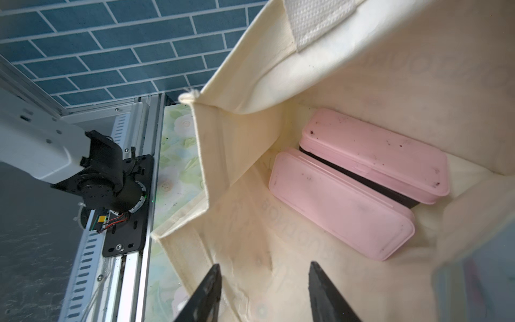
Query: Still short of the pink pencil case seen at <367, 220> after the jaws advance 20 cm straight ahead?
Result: No.
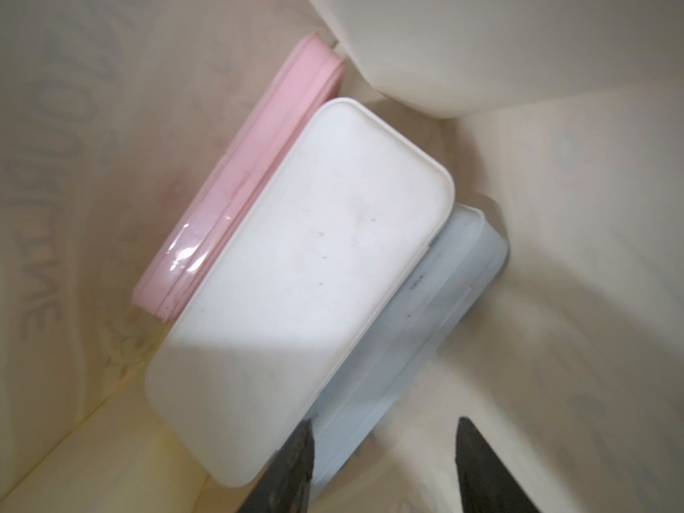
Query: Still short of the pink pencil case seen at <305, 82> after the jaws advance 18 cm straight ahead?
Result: No.
